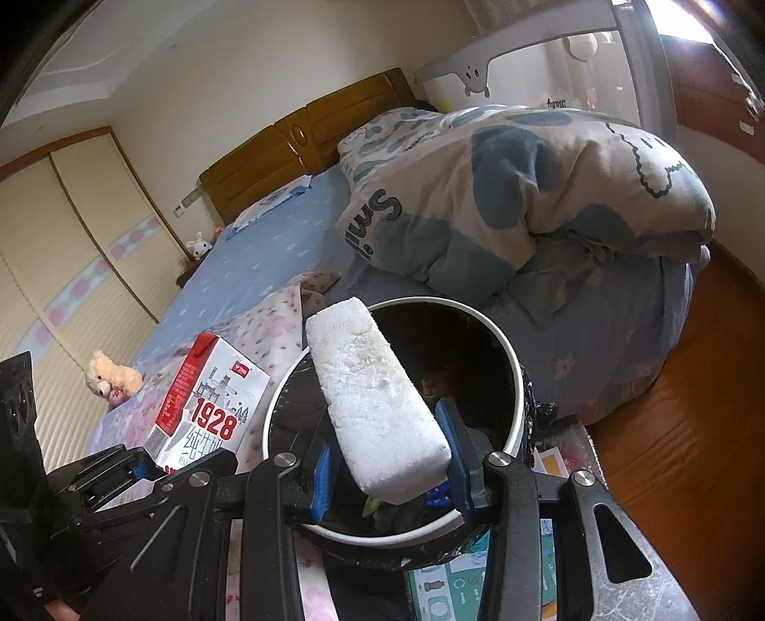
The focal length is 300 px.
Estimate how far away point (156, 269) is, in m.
1.83
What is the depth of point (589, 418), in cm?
47.5
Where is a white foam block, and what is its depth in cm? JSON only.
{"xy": [394, 447], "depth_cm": 7.9}
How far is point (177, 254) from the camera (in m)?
2.12
